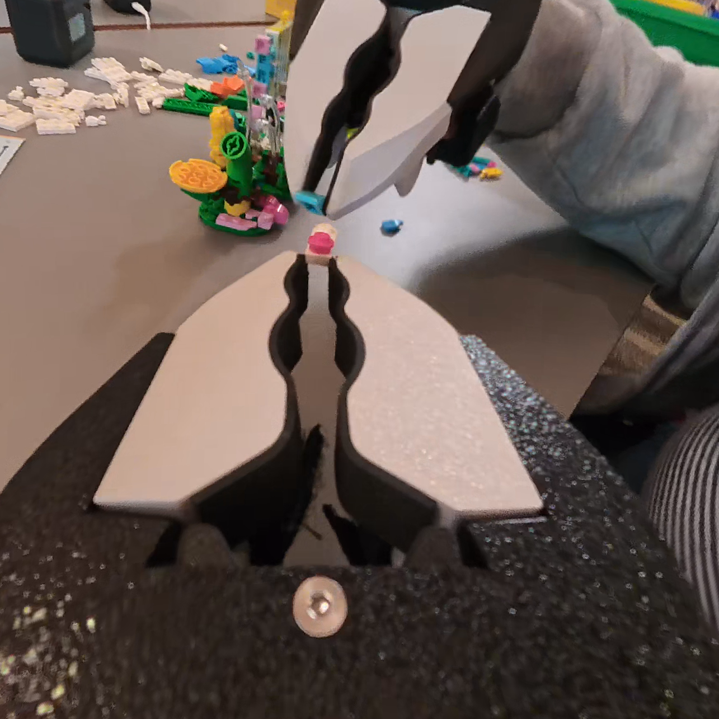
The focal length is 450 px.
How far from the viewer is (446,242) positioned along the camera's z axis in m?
0.313

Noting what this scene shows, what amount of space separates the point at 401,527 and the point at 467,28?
16.7cm

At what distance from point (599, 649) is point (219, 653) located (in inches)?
1.54

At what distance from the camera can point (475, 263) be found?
0.305 m

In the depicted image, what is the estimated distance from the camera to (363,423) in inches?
3.08

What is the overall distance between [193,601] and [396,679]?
22 mm

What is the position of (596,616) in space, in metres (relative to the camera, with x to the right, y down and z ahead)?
(0.027, 0.029, 0.060)

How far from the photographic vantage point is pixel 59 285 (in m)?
0.203

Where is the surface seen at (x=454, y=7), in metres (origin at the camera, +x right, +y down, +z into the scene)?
(0.035, -0.130, 0.153)

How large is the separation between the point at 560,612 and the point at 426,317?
59mm

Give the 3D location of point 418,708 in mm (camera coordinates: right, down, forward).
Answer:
(5, 32, 49)

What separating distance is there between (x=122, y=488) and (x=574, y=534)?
0.063m

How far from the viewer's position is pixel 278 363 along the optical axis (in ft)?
0.290

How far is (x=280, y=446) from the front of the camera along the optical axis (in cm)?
7.3

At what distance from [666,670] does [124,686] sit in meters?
0.056

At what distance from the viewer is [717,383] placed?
13.18 inches

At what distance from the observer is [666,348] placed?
325 millimetres

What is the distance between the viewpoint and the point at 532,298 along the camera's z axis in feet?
0.967
